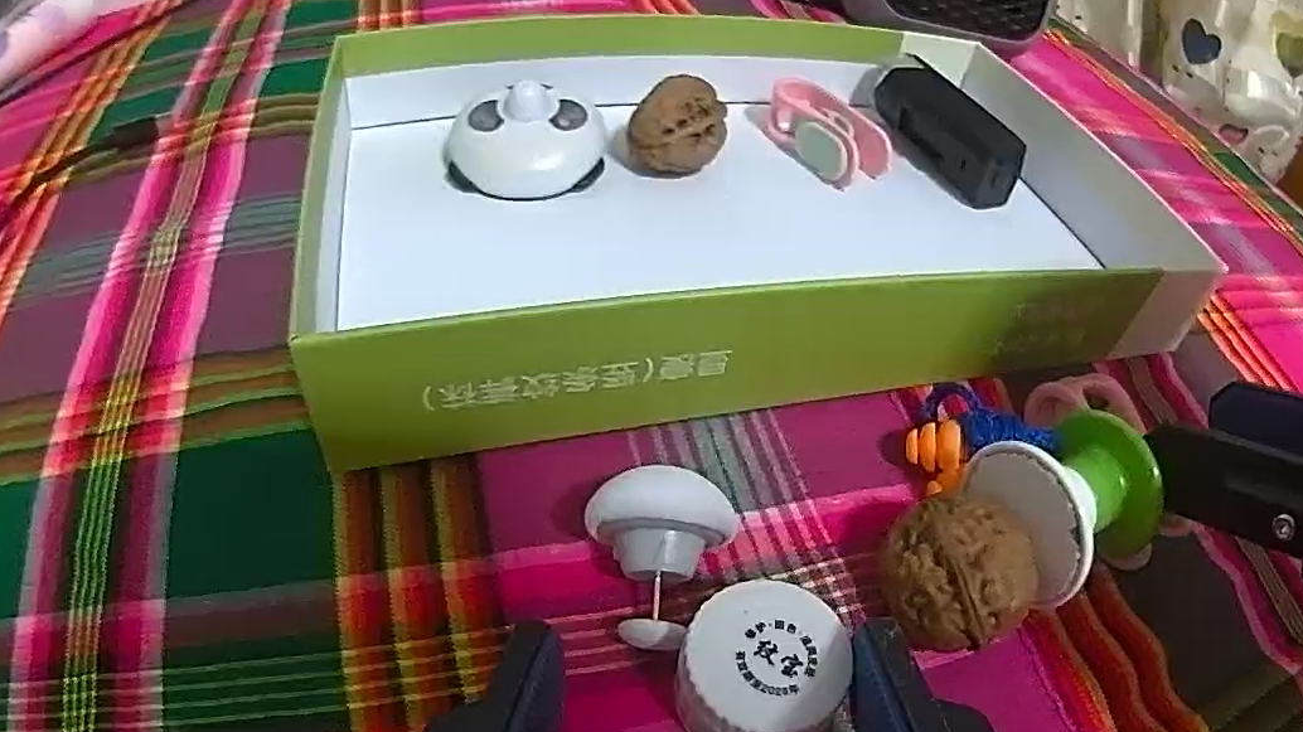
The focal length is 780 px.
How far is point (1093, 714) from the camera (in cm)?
13.4
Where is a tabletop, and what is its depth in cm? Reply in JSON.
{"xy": [74, 595], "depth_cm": 11.5}
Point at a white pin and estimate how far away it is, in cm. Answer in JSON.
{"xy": [662, 526], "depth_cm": 12.7}
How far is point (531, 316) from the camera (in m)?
0.127
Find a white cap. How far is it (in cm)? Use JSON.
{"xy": [765, 670], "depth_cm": 11.4}
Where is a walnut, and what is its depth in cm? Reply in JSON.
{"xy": [958, 576], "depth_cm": 12.6}
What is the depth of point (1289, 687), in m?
0.142
